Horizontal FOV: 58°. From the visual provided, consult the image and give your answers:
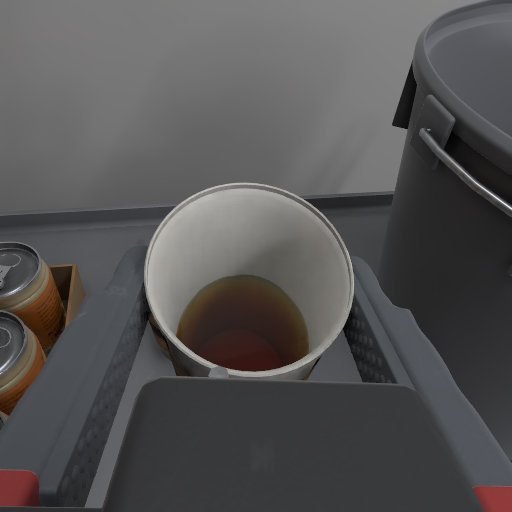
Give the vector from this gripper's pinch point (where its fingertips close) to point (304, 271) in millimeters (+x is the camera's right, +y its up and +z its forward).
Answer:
(22, 0, 6)

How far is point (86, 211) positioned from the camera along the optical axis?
1.661ft

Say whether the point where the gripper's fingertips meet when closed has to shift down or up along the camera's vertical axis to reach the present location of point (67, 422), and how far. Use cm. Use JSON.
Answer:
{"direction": "down", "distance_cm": 2.5}

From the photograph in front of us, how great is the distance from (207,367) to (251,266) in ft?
0.255

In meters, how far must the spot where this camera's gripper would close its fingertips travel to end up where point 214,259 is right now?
0.021

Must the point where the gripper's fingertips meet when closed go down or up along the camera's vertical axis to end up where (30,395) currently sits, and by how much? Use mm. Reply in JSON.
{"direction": "down", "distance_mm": 21}

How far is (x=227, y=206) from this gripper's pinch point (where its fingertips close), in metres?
0.025

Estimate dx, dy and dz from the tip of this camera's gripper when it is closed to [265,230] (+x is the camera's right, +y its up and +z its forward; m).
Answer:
(0.007, 0.016, 0.009)

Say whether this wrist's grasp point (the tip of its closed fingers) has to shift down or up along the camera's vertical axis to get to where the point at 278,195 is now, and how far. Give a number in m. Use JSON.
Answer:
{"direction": "up", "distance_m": 0.028}

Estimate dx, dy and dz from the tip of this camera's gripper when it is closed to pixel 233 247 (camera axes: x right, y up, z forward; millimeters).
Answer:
(-6, 9, 15)

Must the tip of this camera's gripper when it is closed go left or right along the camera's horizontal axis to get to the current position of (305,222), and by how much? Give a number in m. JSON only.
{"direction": "right", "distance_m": 0.021}

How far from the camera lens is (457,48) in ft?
1.106

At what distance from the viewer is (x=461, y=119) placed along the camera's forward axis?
0.217m

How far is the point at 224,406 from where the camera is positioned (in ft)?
0.149

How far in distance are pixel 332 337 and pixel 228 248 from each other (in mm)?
70

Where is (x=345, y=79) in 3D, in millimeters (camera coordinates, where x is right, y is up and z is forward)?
(160, 315, 822)

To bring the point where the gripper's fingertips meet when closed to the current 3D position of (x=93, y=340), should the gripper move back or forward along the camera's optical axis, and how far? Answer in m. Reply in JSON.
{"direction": "back", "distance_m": 0.061}

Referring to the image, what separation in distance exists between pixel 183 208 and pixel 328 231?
0.050 m

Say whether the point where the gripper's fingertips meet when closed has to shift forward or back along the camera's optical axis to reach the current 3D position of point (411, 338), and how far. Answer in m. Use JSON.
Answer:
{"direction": "back", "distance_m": 0.051}

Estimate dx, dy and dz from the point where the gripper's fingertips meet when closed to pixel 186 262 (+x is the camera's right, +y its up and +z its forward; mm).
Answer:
(-23, 3, 3)
